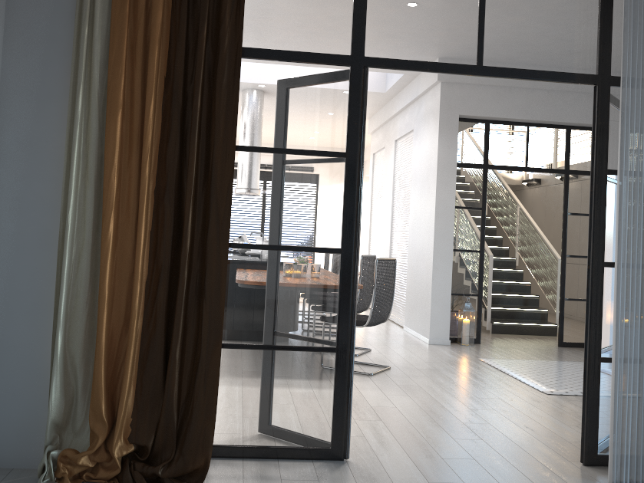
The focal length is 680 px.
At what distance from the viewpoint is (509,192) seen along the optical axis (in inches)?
445

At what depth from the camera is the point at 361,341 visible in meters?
7.90

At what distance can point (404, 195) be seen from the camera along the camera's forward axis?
9.60 meters

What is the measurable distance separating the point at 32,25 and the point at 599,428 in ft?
11.9

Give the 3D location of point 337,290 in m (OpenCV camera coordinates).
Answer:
(0.08, 0.26, 3.63)

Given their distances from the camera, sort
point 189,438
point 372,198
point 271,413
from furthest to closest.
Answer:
point 372,198, point 271,413, point 189,438

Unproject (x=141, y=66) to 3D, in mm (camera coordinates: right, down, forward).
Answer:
(-862, -838, 3198)

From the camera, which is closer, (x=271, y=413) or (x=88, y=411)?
(x=88, y=411)

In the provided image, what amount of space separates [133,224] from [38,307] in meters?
0.61

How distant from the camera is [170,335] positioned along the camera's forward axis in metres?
3.23

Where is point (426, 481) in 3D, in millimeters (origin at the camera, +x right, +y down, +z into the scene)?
(509, 1173, 3394)

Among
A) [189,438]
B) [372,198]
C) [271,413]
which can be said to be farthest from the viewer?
[372,198]

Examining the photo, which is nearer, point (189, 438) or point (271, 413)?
point (189, 438)

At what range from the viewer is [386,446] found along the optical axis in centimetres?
393

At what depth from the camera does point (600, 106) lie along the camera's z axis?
3.78 metres

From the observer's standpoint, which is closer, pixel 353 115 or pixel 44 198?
pixel 44 198

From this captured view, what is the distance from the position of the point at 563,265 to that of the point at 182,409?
631cm

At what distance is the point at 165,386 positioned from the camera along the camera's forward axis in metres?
3.15

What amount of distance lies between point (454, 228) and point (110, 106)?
18.0 ft

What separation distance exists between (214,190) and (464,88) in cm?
554

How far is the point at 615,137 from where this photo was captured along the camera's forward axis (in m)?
3.81

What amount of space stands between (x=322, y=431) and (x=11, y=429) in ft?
4.99

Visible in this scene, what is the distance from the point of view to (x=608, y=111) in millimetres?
3789
